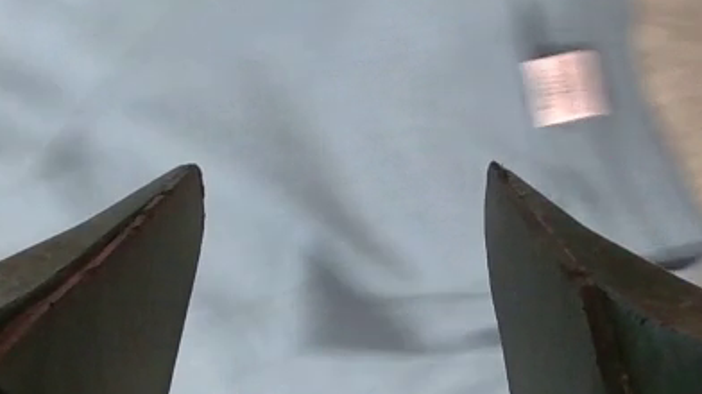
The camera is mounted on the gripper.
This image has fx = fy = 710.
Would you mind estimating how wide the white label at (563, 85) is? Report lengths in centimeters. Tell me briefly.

2.9 cm wide.

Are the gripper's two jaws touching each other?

No, they're apart.

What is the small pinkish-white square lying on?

It is on the pale bluish-grey cloth.

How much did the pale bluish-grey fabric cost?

Can't tell from the photo.

